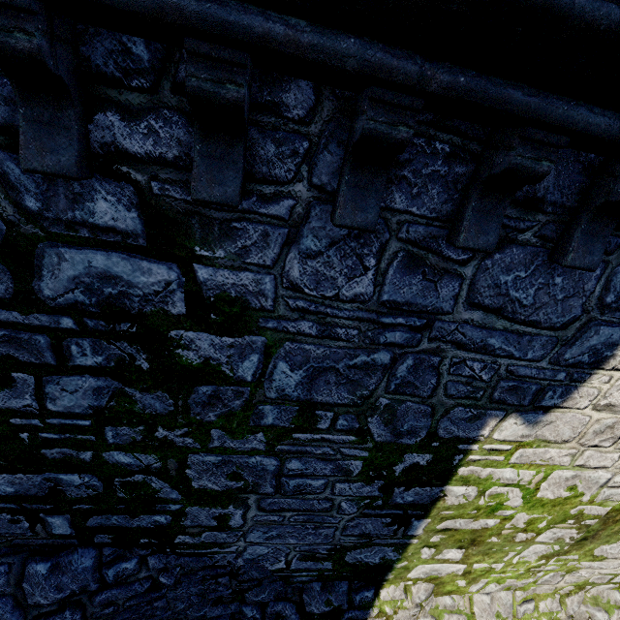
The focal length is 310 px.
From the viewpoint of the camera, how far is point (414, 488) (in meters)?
4.32

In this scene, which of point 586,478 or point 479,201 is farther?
point 586,478

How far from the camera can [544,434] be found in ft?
13.1

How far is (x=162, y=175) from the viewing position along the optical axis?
7.13ft

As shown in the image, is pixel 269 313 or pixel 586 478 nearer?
pixel 269 313

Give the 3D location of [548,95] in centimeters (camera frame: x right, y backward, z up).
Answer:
(138, -179, 124)

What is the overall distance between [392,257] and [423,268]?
31cm

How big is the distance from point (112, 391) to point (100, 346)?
542 mm

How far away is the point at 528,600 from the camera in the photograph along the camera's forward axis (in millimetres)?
6543

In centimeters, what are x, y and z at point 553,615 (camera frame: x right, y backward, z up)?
(524, -667, -658)

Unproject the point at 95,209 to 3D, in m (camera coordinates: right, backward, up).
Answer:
(-1.55, -2.24, 0.72)

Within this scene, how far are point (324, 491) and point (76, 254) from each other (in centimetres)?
391

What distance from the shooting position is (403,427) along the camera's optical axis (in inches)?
145

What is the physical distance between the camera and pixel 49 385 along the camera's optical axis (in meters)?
2.93

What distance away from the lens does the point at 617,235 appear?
272cm

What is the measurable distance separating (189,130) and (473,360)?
3.29m

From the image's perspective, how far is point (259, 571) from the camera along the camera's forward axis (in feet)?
16.4

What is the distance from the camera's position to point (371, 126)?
183cm

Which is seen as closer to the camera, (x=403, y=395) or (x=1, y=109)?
(x=1, y=109)

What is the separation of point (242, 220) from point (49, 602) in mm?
5587

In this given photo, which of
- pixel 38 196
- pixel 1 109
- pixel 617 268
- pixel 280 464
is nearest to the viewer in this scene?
pixel 1 109

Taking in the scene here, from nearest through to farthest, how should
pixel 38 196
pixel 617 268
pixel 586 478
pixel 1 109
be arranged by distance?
pixel 1 109 → pixel 38 196 → pixel 617 268 → pixel 586 478

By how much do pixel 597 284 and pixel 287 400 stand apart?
3232 millimetres
